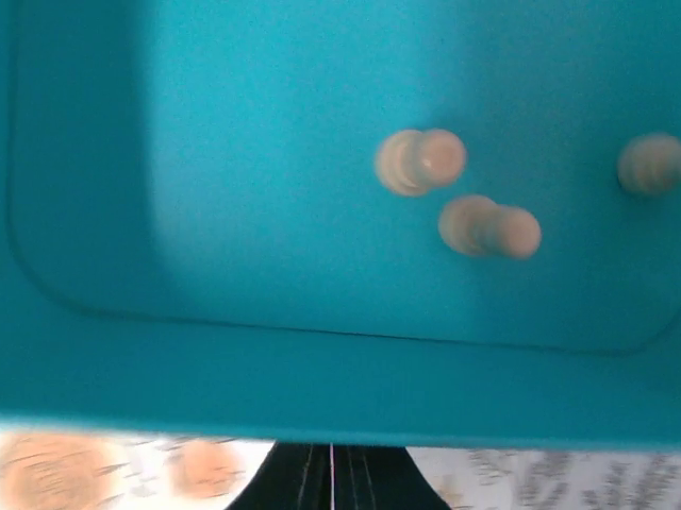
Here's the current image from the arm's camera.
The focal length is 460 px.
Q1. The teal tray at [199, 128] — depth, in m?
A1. 0.122 m.

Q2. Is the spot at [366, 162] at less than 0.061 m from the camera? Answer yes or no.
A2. No.

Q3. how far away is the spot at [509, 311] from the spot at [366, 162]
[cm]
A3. 6.1 cm.

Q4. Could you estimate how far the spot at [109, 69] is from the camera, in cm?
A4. 11.8 cm.

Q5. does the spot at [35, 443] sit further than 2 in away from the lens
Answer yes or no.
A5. Yes.

